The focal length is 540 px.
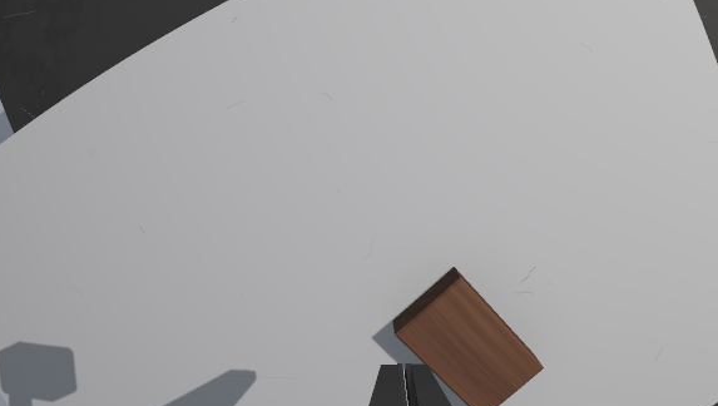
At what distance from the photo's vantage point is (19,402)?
0.320 m

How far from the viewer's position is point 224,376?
313 mm

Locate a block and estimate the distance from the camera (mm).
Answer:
[466, 343], 283 mm

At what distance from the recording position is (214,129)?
11.43 inches

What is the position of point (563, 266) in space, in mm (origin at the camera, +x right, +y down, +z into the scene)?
(121, 37, 301)

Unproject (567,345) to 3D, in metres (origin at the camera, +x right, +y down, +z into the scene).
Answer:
(0.130, 0.089, 0.309)

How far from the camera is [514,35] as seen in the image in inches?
11.07

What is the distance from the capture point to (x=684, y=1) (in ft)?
0.903

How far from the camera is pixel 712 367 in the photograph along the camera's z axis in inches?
12.29

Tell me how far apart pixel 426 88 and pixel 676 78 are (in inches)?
6.22

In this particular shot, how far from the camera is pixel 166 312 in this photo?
1.007ft

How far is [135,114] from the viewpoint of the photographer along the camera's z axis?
0.949ft
